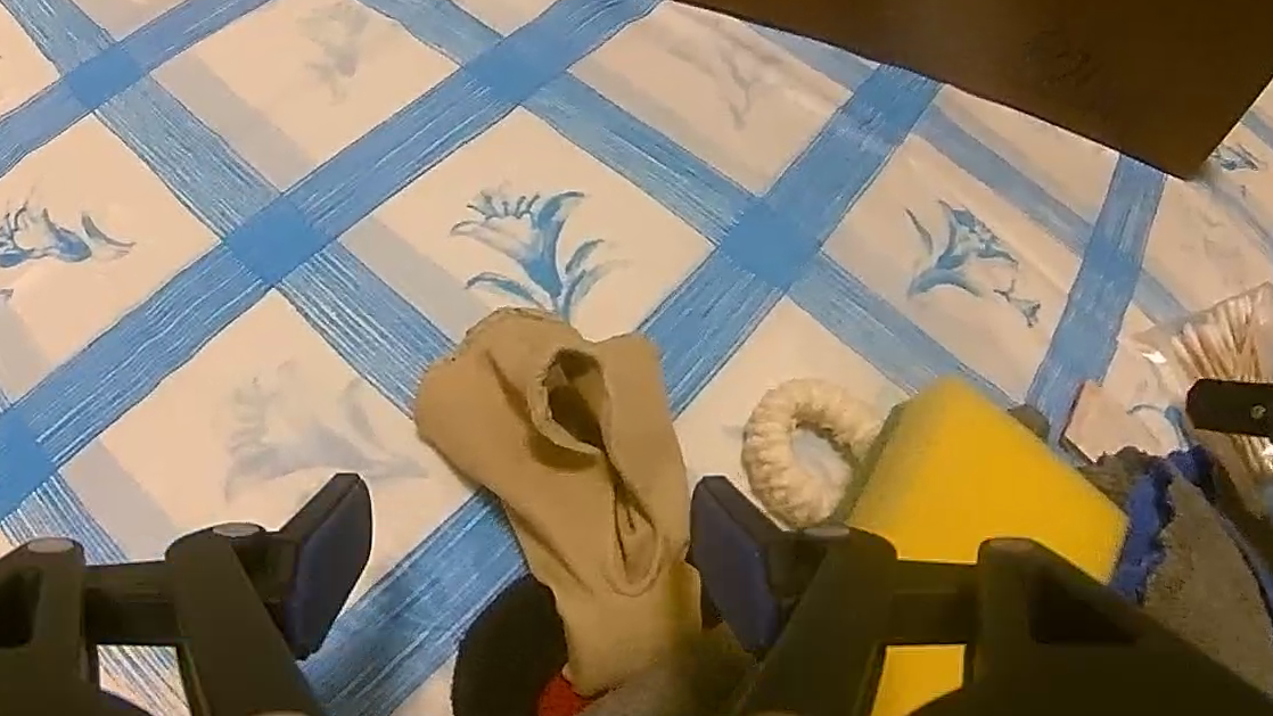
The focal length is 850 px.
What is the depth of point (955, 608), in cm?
8.7
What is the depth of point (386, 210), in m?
0.27
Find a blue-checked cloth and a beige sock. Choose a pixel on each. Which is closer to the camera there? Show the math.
Blue-checked cloth: at (136, 93), depth ≈ 29.4 cm
Beige sock: at (559, 422), depth ≈ 20.1 cm
Compare the depths: 20.1 < 29.4
Closer: beige sock
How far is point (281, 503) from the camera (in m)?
0.22
